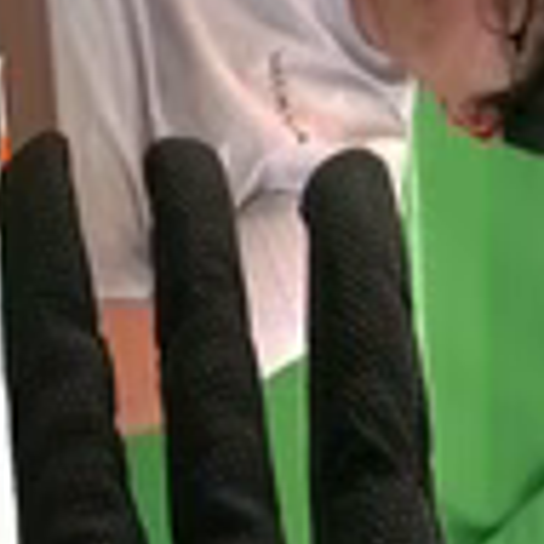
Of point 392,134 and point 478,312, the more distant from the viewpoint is point 478,312.
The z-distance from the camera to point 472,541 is 1.42 meters.
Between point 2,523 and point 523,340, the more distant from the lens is point 523,340.
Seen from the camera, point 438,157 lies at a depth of 1.44 meters.
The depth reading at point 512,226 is 1.46 meters.
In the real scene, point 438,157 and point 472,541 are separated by 0.46 meters, point to point.
